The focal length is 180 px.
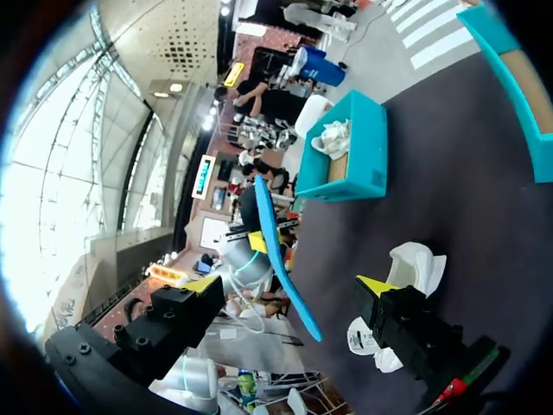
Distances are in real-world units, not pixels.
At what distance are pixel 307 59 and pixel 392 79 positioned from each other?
1.551 m

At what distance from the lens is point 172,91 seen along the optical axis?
4.266 m

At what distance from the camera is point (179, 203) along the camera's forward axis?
6483 millimetres

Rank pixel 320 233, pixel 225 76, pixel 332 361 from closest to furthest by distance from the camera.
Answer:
pixel 332 361 → pixel 320 233 → pixel 225 76

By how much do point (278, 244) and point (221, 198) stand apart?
701.9 centimetres

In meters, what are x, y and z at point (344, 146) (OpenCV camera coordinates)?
(0.197, -0.235, 0.596)

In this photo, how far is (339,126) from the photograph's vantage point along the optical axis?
552 millimetres

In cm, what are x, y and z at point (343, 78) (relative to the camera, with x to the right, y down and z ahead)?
(93.2, -228.7, 237.7)

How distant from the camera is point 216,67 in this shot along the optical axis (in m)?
4.601

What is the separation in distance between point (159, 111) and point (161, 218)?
405.6 cm

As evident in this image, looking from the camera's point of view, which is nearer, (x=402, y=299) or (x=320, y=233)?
(x=402, y=299)

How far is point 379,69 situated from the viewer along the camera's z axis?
148.0 centimetres

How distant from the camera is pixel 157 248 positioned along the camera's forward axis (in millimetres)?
5536

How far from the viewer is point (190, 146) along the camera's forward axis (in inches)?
241.20

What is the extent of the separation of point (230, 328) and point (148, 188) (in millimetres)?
6401

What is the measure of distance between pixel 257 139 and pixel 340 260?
17.004 ft

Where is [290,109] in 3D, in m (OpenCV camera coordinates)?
(0.025, -1.232, 1.925)

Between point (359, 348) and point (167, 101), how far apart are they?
23.778 ft

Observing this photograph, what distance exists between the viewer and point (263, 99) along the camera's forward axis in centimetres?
182.0

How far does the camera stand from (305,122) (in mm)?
1370

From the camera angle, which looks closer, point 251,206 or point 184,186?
point 251,206

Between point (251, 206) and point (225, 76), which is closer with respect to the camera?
point (251, 206)

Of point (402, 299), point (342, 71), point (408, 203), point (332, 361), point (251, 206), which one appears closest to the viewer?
point (402, 299)
